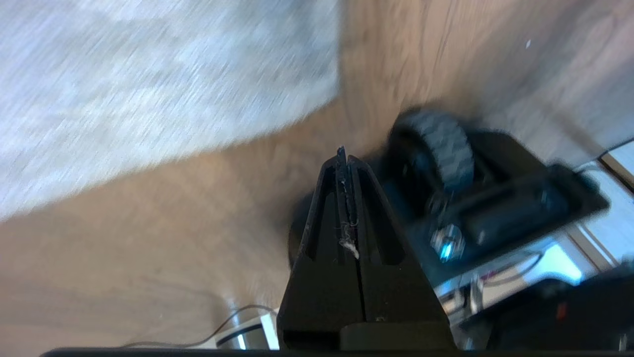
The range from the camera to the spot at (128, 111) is 30.6 cm.
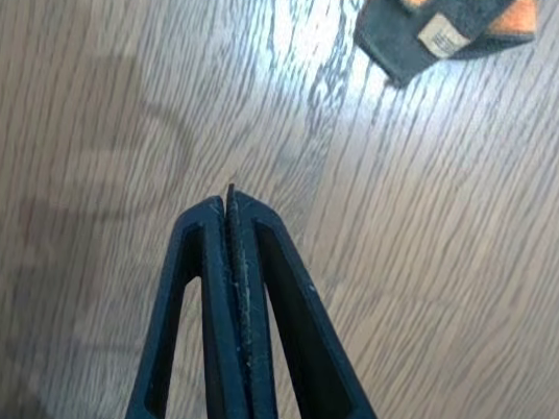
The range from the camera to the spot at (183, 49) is 43.4 cm.
